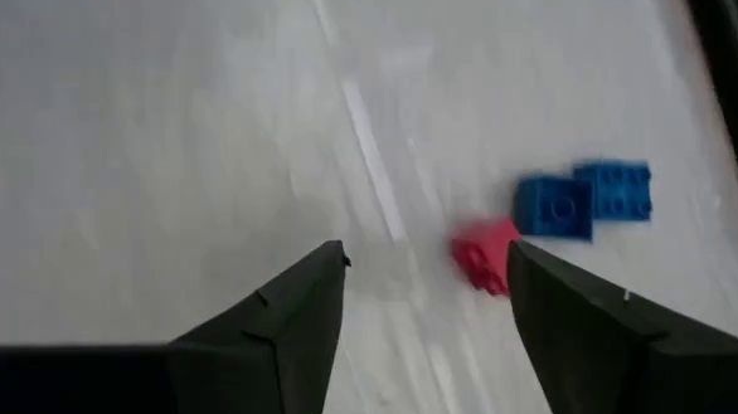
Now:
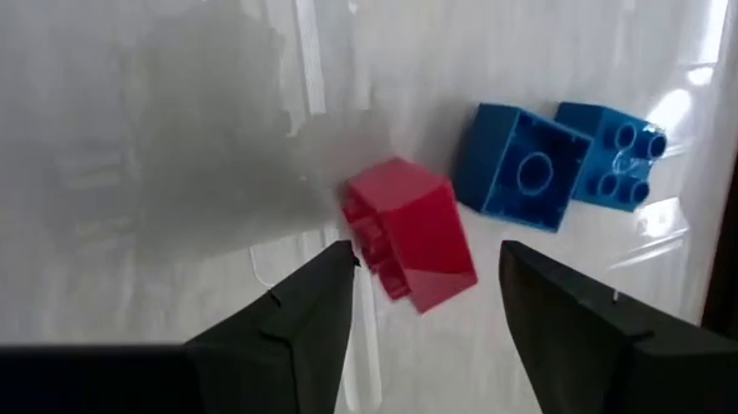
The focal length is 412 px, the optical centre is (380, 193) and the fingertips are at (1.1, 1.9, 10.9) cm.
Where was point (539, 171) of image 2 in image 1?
[567, 207]
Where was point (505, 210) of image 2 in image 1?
[550, 232]
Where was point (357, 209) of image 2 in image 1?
[461, 251]
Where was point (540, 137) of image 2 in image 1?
[560, 187]
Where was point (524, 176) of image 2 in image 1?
[557, 211]
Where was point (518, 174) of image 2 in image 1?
[552, 211]
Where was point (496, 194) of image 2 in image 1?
[543, 225]
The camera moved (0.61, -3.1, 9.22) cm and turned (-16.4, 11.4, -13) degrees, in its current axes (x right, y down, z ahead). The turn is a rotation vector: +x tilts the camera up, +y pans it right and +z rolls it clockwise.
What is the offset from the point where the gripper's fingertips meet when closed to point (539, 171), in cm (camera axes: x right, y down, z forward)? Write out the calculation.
Same point in image 1: (567, 207)
Lens distortion: small
With the camera's turn undone = (567, 207) rotated by (16.4, -11.4, 13) degrees = (483, 122)
Disparity in x = 483 − 539 = -56 px
Pixels from centre = 483 − 380 = 103 px
Depth = (focal length × move right − pixels from centre × move ahead) / disparity = (412 × 0.61 − 103 × 9.22) / (-56) = (251.32 − 949.66) / (-56) = -698.34 / (-56) = 12.5 cm
Right of the camera = (x − centre x) × depth / focal length = (539 − 380) × 12.5 / 412 = 4.8 cm
Down from the camera = (y − centre y) × depth / focal length = (171 − 193) × 12.5 / 412 = -0.7 cm
From the fingertips = (right, down, depth) − fingertips = (4.8, -0.7, 12.5) − (1.1, 1.9, 10.9) = (3.7, -2.6, 1.6) cm
Between the fingers? no
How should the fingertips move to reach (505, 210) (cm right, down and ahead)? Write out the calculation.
Same point in image 1: (550, 232)
Lens distortion: small
With the camera's turn undone = (550, 232) rotated by (16.4, -11.4, 13) degrees = (462, 141)
Disparity in y = 141 − 210 = -69 px
Pixels from centre = 141 − 193 = -52 px
Depth = (focal length × move down − pixels from centre × move ahead) / disparity = (412 × (-3.1) − (-52) × 9.22) / (-69) = (-1277.2 − (-479.44)) / (-69) = -797.76 / (-69) = 11.6 cm
Right of the camera = (x − centre x) × depth / focal length = (505 − 380) × 11.6 / 412 = 3.5 cm
Down from the camera = (y − centre y) × depth / focal length = (210 − 193) × 11.6 / 412 = 0.5 cm
From the fingertips = (right, down, depth) − fingertips = (3.5, 0.5, 11.6) − (1.1, 1.9, 10.9) = (2.4, -1.4, 0.7) cm
Between the fingers? maybe
